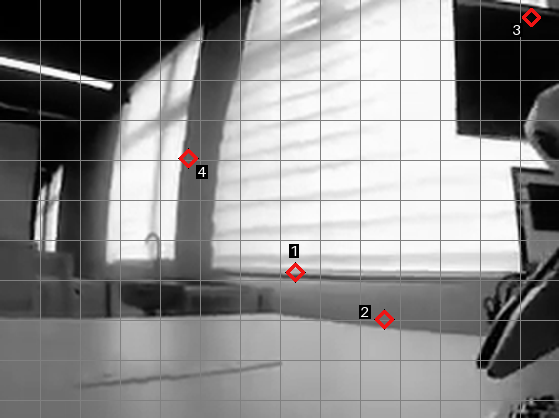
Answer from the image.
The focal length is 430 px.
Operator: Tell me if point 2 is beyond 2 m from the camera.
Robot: no
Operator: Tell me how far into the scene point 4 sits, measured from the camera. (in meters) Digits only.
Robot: 3.00
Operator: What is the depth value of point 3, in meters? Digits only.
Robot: 0.91
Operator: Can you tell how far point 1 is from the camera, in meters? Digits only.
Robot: 1.99
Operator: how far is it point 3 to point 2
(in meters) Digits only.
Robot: 1.18
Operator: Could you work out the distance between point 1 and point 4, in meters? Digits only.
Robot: 1.39
